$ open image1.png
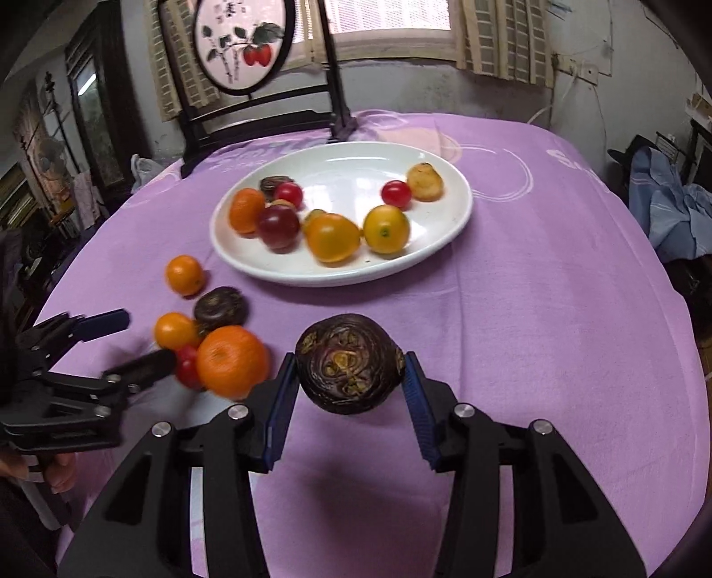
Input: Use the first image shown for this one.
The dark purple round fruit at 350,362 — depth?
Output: Somewhere near 104 millimeters.
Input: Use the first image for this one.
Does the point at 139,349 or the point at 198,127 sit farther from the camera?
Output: The point at 198,127 sits farther back.
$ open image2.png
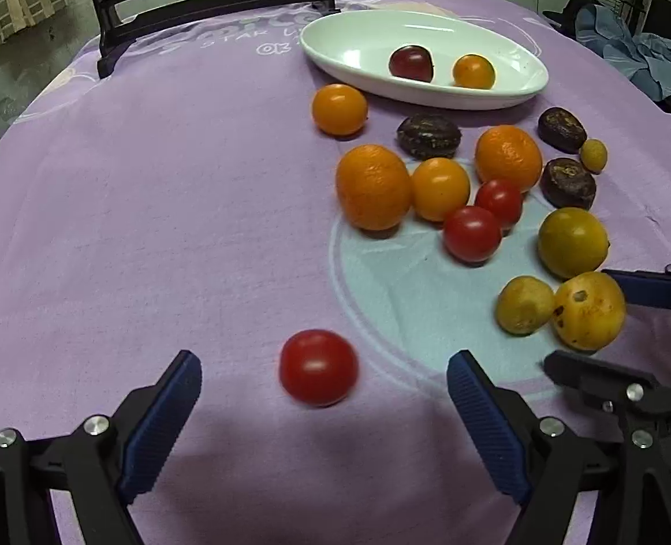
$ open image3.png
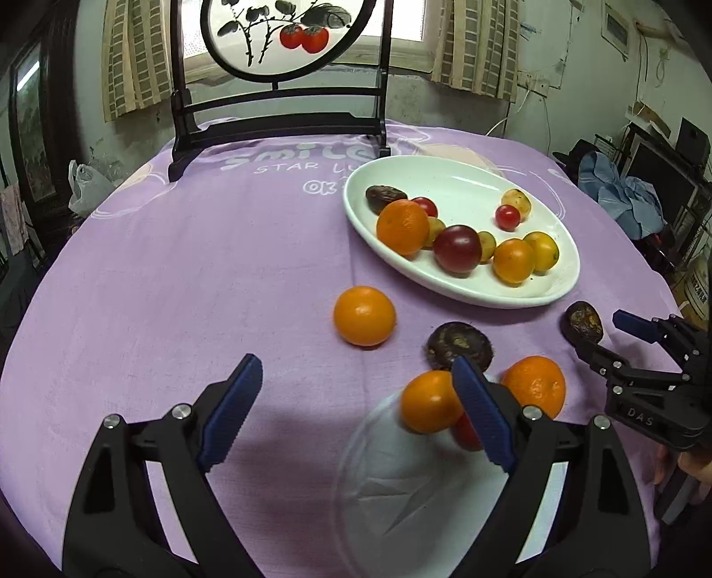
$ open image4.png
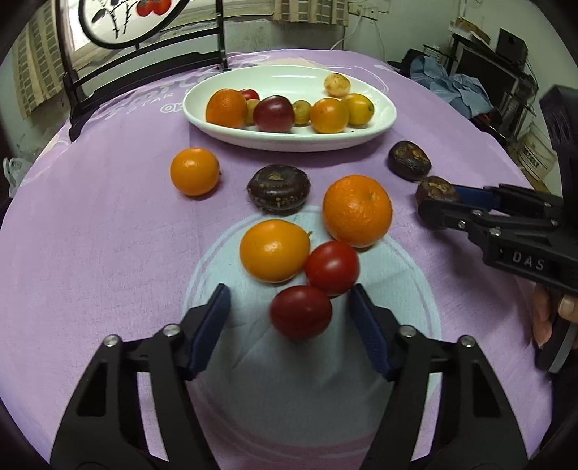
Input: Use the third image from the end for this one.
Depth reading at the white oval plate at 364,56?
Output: 319 millimeters.
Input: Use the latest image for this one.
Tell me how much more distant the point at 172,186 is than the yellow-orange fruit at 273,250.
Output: Around 60 millimeters, I think.
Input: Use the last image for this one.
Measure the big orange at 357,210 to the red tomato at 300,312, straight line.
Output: Somewhere around 62 millimeters.
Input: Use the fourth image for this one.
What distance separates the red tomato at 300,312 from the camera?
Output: About 95 millimeters from the camera.
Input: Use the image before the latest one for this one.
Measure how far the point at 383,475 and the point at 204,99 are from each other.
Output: Looks like 1199 millimeters.
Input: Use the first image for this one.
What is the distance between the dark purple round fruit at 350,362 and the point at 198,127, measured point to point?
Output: My estimate is 632 millimeters.
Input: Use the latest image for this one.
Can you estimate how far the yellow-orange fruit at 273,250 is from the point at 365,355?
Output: My estimate is 77 millimeters.
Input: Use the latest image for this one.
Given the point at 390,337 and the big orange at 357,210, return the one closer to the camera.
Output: The point at 390,337 is closer to the camera.
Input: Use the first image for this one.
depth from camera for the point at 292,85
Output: 855 millimeters from the camera.
